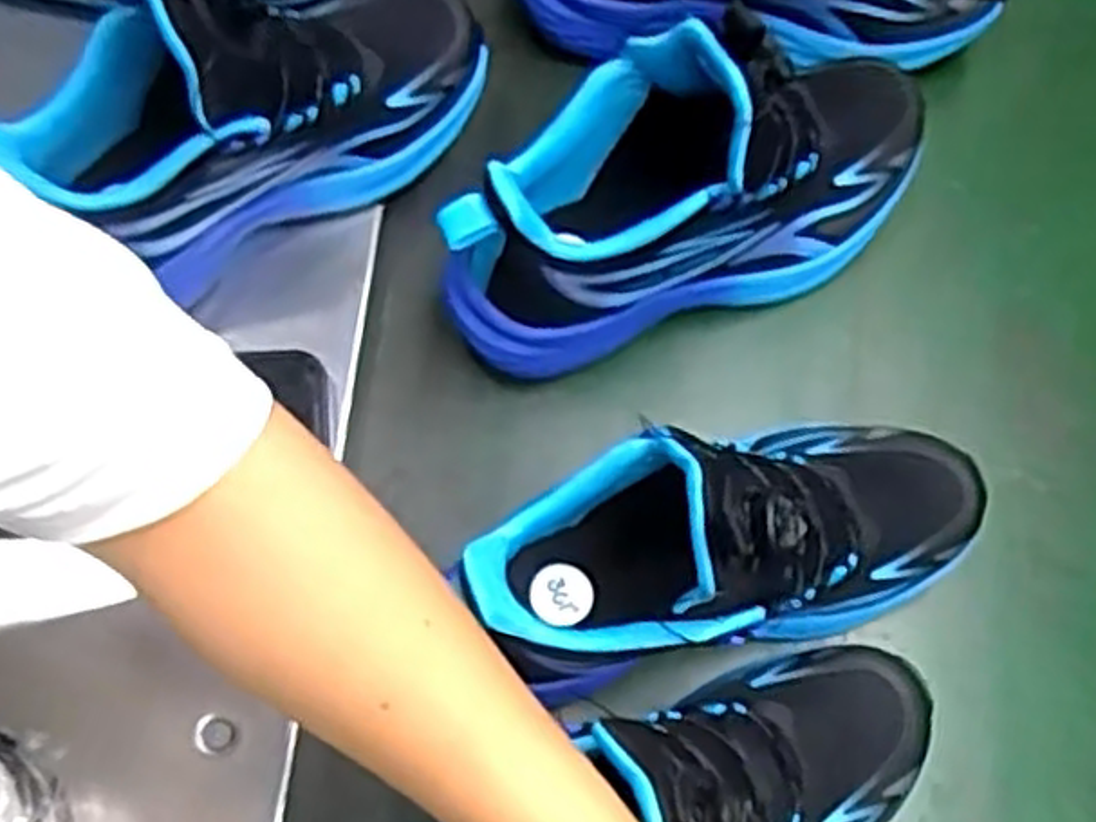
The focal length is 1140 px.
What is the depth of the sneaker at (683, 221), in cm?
51.9
